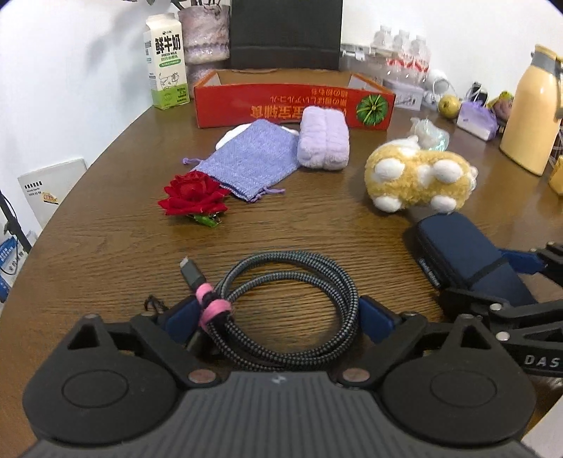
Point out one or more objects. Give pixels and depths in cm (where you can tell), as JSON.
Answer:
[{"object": "lilac knit bag", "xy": [250, 160], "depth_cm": 28.4}, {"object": "wooden table", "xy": [106, 254], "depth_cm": 18.7}, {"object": "milk carton", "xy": [165, 63], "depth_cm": 44.0}, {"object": "lilac folded towel", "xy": [324, 139], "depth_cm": 25.7}, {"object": "yellow bottle", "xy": [531, 113]}, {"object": "open red cardboard box", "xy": [292, 106], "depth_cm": 37.3}]

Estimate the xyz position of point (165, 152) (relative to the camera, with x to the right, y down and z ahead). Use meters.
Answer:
(-0.158, -0.113, 0.327)

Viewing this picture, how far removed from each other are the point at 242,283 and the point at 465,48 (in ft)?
3.238

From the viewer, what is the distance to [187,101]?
53.2 cm

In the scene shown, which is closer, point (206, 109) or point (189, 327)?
point (189, 327)

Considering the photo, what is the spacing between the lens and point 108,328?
8.0cm

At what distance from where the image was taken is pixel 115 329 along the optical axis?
0.262 ft

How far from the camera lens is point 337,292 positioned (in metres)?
0.161

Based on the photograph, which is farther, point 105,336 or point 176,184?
point 176,184

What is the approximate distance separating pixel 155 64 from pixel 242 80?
8.04 inches

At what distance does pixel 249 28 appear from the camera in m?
0.453

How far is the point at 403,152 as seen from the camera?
0.199m

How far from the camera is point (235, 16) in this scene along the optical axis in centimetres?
42.9

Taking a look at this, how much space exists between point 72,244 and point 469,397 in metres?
0.289

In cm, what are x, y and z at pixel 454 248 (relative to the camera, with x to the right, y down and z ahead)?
(12.9, 1.0, 16.4)

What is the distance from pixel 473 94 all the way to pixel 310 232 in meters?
0.922

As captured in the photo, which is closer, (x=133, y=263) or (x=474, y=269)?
(x=474, y=269)

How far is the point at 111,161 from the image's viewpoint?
31.9cm
